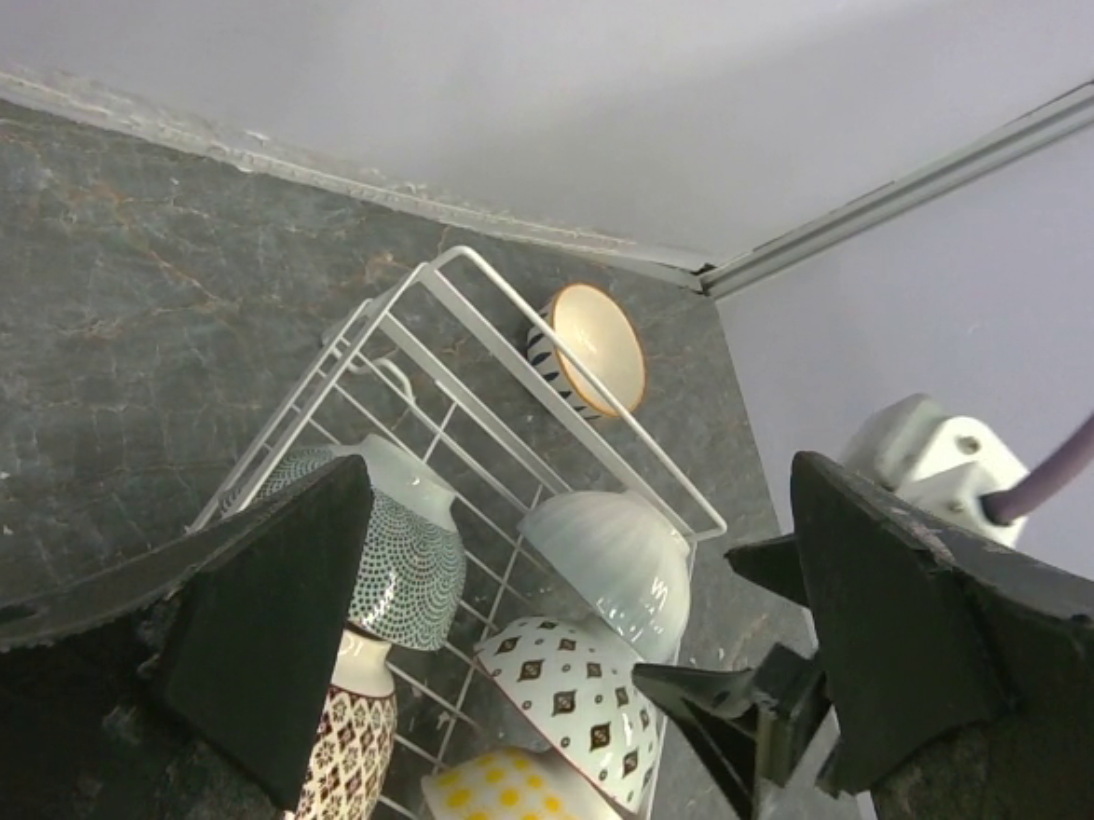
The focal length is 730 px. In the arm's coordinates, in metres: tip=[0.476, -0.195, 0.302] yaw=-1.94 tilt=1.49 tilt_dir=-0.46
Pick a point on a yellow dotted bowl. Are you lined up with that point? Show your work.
Yellow dotted bowl: at (507, 783)
Spot straight below the gripper: (106, 661)
Error right in the image ~ 0.141 m
Error up in the image ~ -0.046 m
Image right, in the arm's axes = (cos(yaw), sin(yaw)) = (cos(-1.94), sin(-1.94)) = (-0.361, -0.933)
Image up, in the arm's axes = (-sin(yaw), cos(yaw)) = (0.933, -0.361)
Move = error right * image right + error up * image up = 0.141 * (-0.361, -0.933) + (-0.046) * (0.933, -0.361) = (-0.094, -0.115) m
Goal = tip + move = (0.476, -0.195) + (-0.094, -0.115) = (0.382, -0.310) m
Distance to move = sqrt((-0.094)**2 + (-0.115)**2) = 0.149 m
Lined up (within 0.02 m)? 0.149 >= 0.02, so no
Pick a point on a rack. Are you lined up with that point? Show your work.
Rack: at (457, 382)
Spot straight below the gripper: (106, 661)
Error right in the image ~ 0.126 m
Error up in the image ~ 0.173 m
Image right, in the arm's axes = (cos(yaw), sin(yaw)) = (cos(-1.94), sin(-1.94)) = (-0.361, -0.933)
Image up, in the arm's axes = (-sin(yaw), cos(yaw)) = (0.933, -0.361)
Move = error right * image right + error up * image up = 0.126 * (-0.361, -0.933) + 0.173 * (0.933, -0.361) = (0.116, -0.180) m
Goal = tip + move = (0.476, -0.195) + (0.116, -0.180) = (0.592, -0.375) m
Distance to move = sqrt(0.116**2 + (-0.180)**2) = 0.214 m
Lined up (within 0.02 m)? 0.214 >= 0.02, so no
